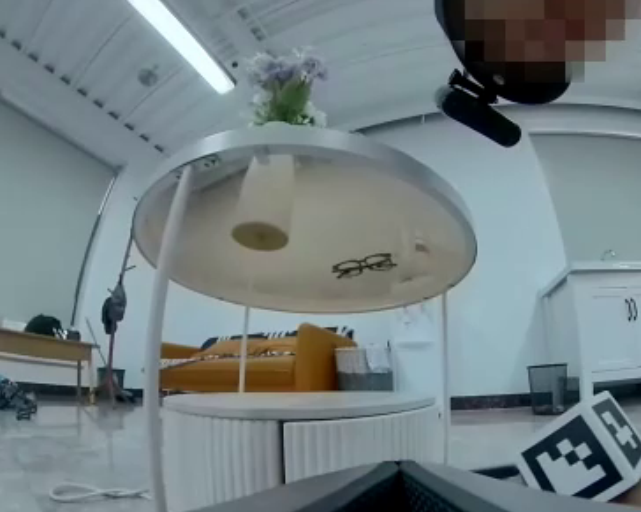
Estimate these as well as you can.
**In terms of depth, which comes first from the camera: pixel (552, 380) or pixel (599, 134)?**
pixel (552, 380)

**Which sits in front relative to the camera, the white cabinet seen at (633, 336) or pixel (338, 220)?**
pixel (338, 220)

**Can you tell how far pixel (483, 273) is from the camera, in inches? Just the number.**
66.4

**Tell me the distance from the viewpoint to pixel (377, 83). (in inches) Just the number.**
99.4

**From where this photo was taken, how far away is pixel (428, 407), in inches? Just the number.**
11.2

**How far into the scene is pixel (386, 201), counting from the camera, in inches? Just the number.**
13.2

